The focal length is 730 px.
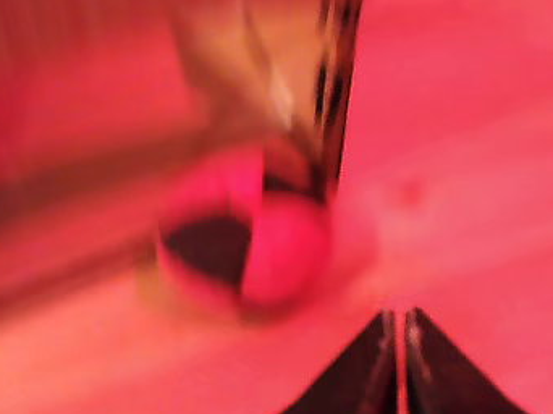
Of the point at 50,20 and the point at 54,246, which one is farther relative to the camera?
the point at 54,246

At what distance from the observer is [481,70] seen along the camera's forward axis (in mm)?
329

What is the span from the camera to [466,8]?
35.8 centimetres

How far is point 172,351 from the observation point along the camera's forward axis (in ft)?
0.78

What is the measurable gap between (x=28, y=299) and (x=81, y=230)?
0.091 feet

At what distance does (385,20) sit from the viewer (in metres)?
0.35

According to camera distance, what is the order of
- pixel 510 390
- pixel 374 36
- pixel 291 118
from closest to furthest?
pixel 510 390, pixel 291 118, pixel 374 36

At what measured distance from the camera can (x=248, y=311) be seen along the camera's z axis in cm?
24.7

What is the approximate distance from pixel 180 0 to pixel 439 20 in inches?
7.53

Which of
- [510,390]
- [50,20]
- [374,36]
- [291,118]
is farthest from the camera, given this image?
[374,36]

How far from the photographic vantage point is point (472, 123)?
1.006 feet

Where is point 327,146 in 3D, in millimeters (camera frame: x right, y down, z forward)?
(20, -24, 283)

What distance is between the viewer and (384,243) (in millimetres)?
265

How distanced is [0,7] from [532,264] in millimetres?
191

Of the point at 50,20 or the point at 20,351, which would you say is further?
the point at 20,351

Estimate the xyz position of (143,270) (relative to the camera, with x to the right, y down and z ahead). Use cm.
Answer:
(-4.4, 2.1, 25.6)

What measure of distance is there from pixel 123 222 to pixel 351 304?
0.276 feet

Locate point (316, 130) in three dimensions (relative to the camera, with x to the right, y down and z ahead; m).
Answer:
(0.015, -0.030, 0.282)

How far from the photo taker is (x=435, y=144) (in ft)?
0.98

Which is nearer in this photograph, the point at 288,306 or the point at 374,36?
the point at 288,306

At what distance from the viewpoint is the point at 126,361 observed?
0.771ft

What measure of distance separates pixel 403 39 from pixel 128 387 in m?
0.20
